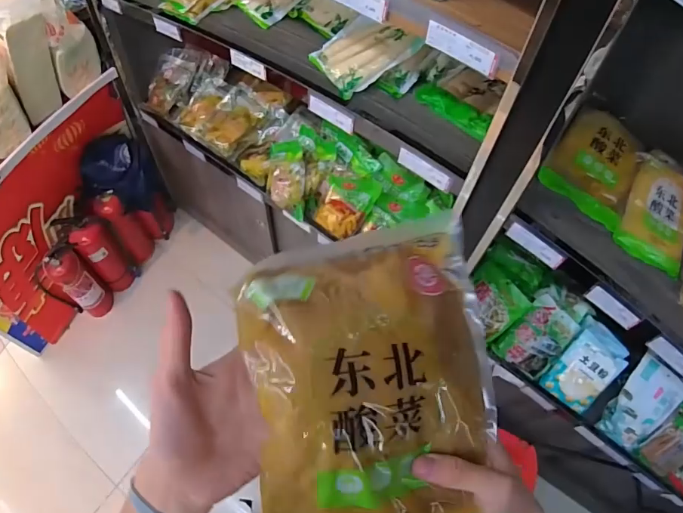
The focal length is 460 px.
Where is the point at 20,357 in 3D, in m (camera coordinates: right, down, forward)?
(-1.363, 0.390, 1.580)

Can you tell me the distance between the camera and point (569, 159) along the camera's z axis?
733 mm

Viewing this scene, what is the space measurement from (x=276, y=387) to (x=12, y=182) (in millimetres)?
1312

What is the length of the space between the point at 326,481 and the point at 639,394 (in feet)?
3.281

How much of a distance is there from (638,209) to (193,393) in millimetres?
753

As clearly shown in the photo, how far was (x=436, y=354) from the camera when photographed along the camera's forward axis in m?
0.288

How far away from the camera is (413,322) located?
293mm

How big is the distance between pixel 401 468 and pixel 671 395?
3.384 feet

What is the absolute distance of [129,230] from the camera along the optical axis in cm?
159.6

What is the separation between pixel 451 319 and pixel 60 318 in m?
1.751

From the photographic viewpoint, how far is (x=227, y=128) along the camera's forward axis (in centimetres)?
133.3

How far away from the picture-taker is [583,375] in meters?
0.966

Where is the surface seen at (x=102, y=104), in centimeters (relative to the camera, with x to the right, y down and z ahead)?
(-76.6, -49.9, 129.4)

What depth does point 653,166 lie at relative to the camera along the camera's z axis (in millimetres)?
692

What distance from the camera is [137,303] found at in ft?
5.933

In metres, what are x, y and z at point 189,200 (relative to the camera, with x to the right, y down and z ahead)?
(-0.622, -0.236, 1.829)

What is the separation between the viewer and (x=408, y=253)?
0.327 m

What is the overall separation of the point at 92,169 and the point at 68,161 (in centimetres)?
9.1
